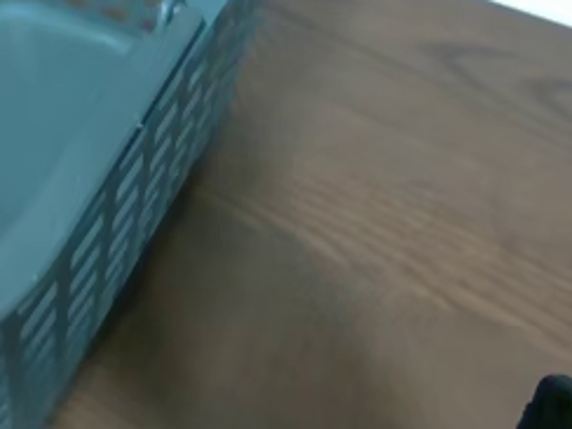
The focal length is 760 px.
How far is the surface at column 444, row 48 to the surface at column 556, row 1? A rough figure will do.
12 cm

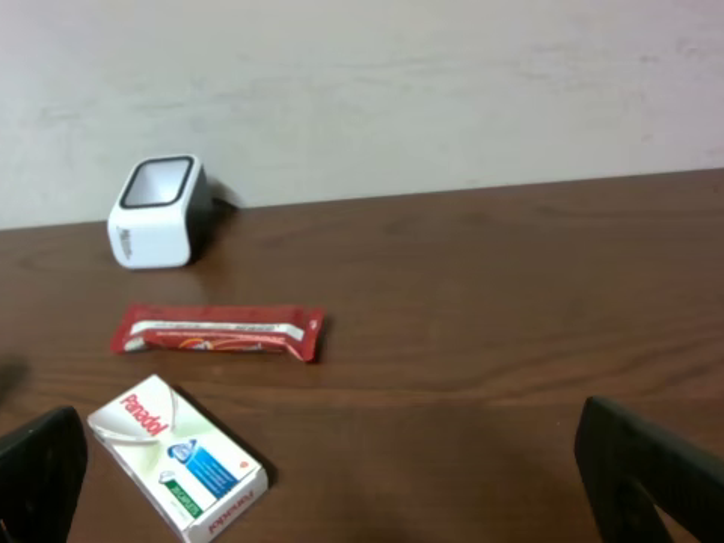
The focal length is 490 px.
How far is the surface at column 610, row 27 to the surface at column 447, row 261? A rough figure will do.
29 cm

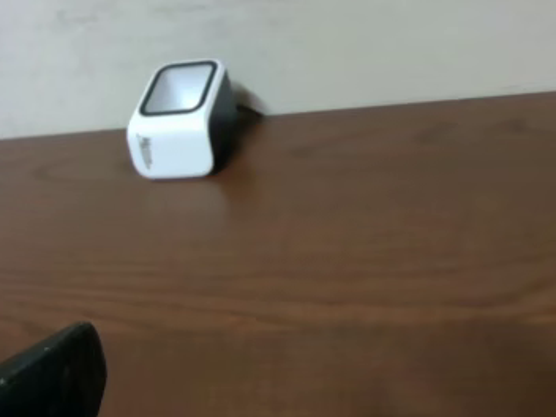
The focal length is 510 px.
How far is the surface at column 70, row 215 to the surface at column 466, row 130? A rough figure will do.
40 cm

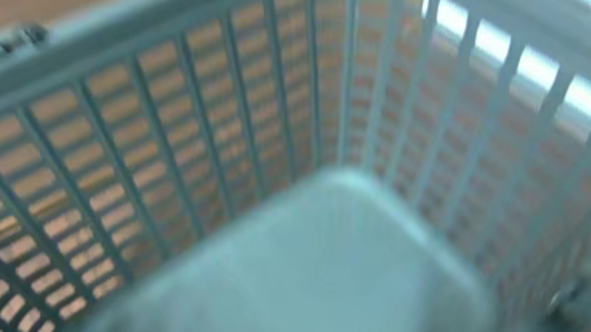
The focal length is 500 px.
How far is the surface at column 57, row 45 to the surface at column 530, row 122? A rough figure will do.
30 cm

